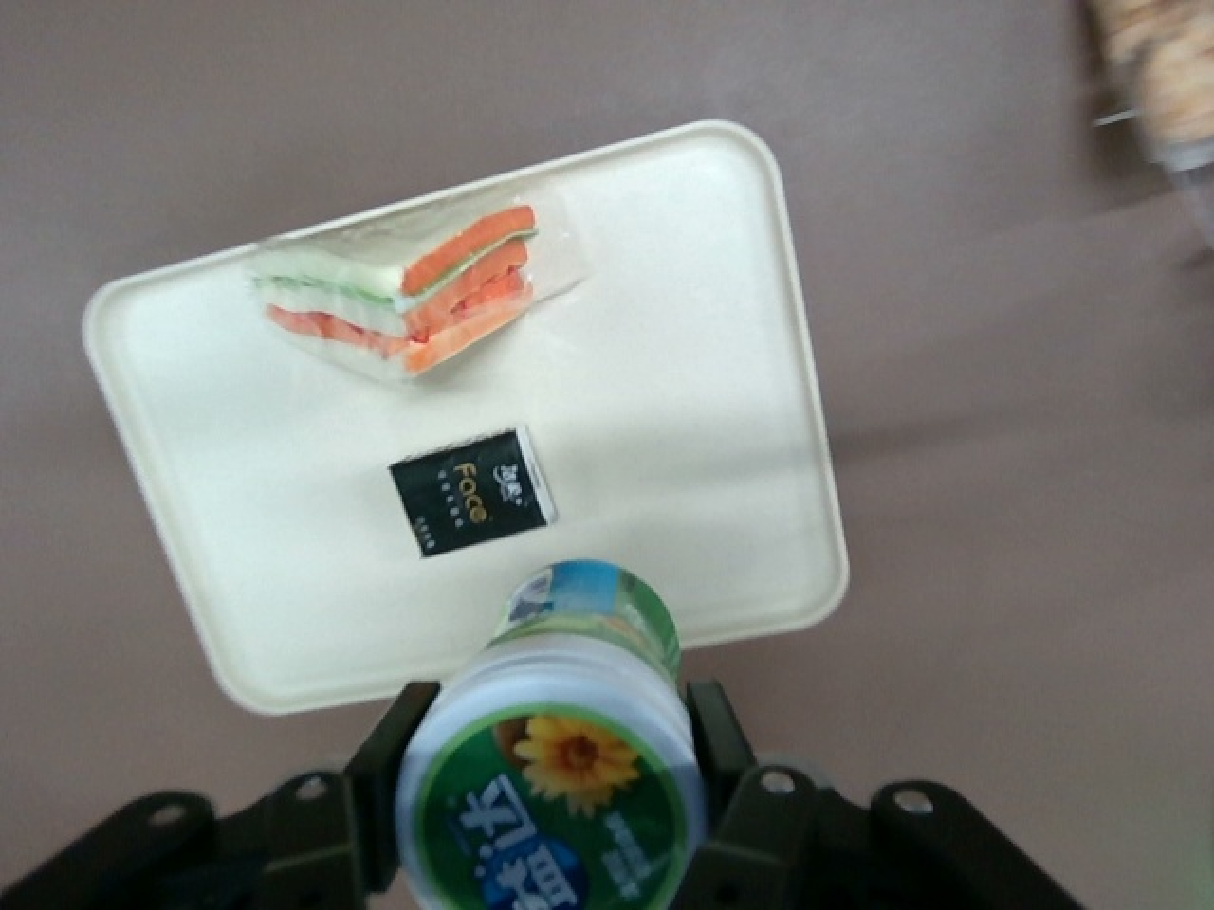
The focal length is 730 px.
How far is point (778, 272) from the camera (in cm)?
36.8
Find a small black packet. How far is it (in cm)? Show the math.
Location: (478, 491)
Opposite edges: (406, 512), (539, 474)
Apparent size = √((539 − 406)² + (512 − 474)²) = 138 px
Real size ≈ 7.4 cm
Depth = focal length × real size ÷ apparent size = 730 × 7.4 ÷ 138 = 39.1 cm
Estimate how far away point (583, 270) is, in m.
0.38
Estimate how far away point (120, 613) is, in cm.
45.5
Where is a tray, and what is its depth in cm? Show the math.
Location: (659, 383)
Opposite edges: (144, 495), (812, 362)
Apparent size = √((812 − 144)² + (495 − 362)²) = 681 px
Real size ≈ 39.2 cm
Depth = focal length × real size ÷ apparent size = 730 × 39.2 ÷ 681 = 42.0 cm
